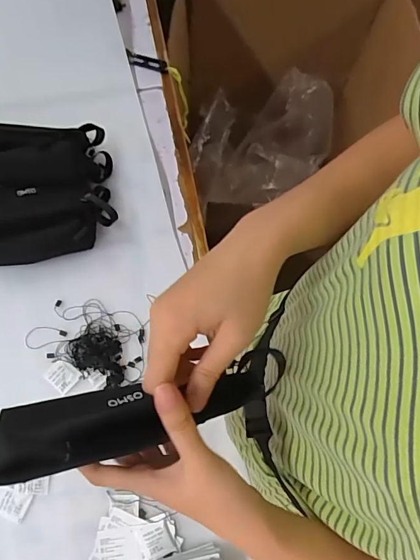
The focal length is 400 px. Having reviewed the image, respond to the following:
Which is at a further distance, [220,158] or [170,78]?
[220,158]

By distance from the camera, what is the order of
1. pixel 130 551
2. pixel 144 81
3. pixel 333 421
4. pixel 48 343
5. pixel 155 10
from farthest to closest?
pixel 155 10
pixel 144 81
pixel 48 343
pixel 130 551
pixel 333 421

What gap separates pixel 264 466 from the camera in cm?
36.5

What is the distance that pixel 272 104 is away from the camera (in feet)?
4.357

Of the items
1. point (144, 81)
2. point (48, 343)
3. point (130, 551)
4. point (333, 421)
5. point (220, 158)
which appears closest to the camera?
point (333, 421)

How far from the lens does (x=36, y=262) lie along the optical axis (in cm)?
61.4

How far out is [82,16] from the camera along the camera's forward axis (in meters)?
0.813

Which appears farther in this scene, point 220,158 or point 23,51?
point 220,158

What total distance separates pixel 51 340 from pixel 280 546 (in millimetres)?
448

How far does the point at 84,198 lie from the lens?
0.614 metres

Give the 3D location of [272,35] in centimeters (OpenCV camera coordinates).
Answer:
(16.3, -60.5, 124.6)

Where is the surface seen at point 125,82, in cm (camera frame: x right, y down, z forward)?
(-14.3, -31.1, 77.5)

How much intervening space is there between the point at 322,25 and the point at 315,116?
0.760 ft

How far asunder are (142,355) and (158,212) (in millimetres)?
228

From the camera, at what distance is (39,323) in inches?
23.04

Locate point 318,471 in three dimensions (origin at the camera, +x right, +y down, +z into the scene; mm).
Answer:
(77, 136, 260)

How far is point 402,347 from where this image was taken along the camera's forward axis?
0.711 ft

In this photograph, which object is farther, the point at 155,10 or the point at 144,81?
the point at 155,10

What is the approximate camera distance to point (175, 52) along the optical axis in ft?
3.850

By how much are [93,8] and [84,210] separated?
1.307ft

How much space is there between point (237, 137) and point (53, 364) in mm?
1150

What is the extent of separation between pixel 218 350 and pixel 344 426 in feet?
0.301

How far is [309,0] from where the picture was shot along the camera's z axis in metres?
1.198
